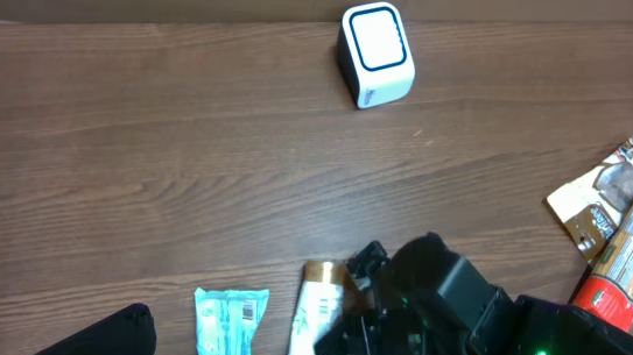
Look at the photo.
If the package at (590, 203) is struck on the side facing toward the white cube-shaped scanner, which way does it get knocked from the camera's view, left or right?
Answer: right
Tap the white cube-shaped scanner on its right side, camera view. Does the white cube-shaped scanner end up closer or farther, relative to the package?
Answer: farther
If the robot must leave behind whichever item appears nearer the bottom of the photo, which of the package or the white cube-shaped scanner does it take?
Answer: the white cube-shaped scanner
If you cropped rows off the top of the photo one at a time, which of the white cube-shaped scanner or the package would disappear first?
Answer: the white cube-shaped scanner
